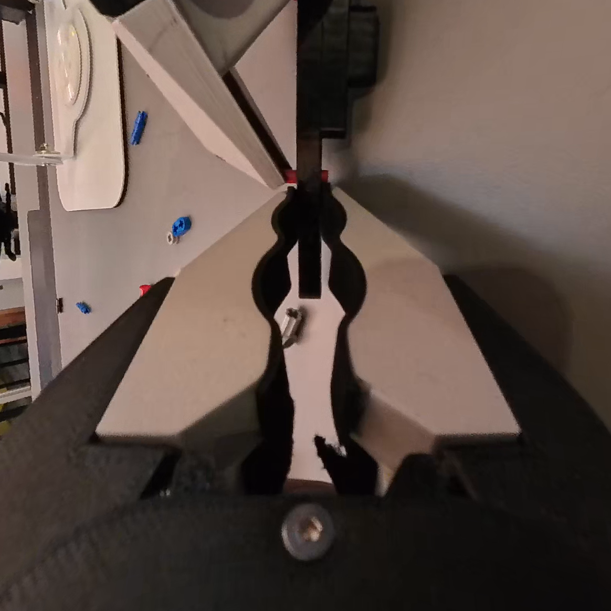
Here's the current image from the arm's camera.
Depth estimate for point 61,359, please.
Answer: 48.1 cm
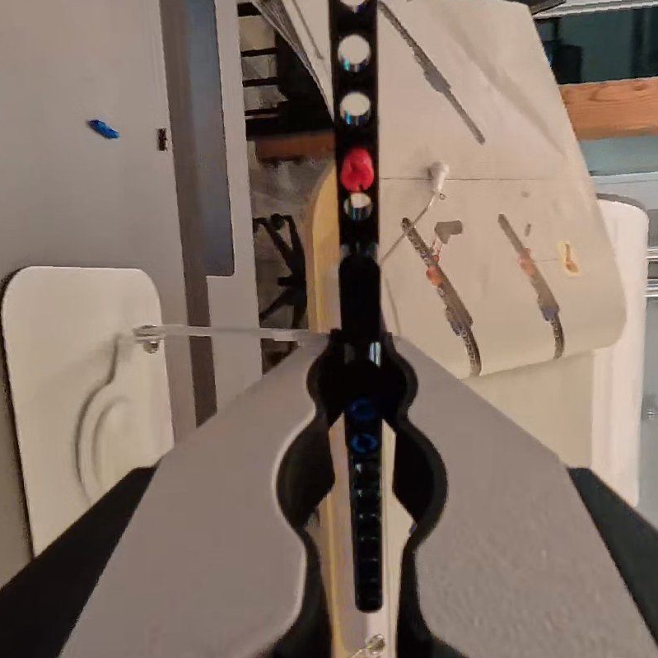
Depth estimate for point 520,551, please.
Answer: 7.7 cm
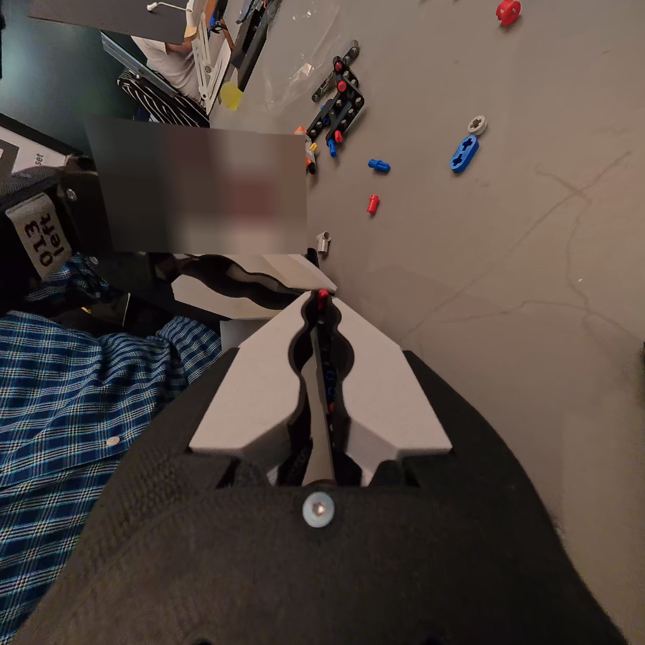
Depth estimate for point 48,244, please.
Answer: 14.6 cm
